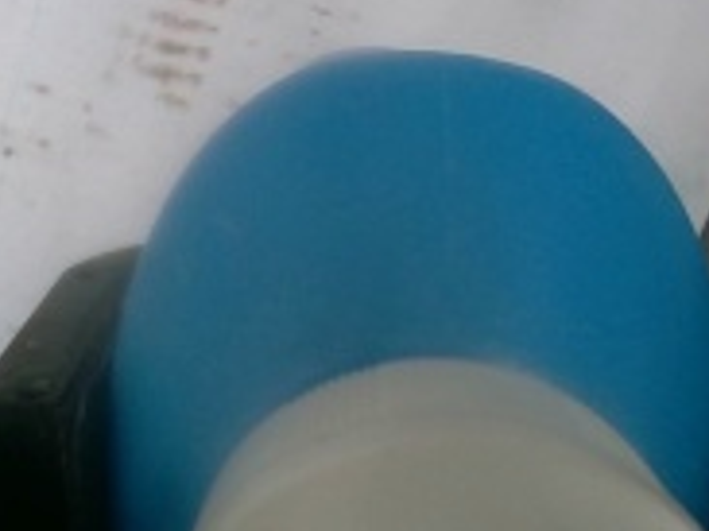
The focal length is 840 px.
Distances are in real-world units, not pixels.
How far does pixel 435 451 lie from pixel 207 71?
32.5cm

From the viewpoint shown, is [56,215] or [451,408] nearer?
[451,408]

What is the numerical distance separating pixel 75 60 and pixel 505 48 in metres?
0.186

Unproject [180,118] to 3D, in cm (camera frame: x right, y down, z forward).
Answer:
(-7.6, -6.4, 36.1)

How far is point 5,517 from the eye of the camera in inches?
2.92

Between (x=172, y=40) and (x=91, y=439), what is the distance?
304mm

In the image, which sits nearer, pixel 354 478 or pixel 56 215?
pixel 354 478

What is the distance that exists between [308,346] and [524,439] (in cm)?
2.1

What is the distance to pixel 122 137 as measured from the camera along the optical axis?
1.182 feet

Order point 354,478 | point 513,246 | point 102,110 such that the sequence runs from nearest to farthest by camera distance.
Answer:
point 354,478 < point 513,246 < point 102,110

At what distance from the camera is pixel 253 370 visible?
0.073 metres

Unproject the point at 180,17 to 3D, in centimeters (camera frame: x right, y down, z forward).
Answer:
(-7.5, -10.6, 35.4)

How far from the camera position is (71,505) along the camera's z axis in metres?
0.075

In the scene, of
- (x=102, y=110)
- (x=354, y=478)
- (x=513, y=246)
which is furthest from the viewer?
(x=102, y=110)

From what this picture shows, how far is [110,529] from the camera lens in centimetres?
8.1

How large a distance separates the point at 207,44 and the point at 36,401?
305mm

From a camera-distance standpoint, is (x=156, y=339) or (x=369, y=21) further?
(x=369, y=21)

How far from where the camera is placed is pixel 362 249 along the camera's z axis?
74 millimetres

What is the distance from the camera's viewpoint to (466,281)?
73 mm

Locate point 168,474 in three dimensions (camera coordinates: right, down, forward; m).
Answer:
(-0.017, 0.019, 0.076)

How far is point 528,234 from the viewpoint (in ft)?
0.248

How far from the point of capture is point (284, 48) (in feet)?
1.179
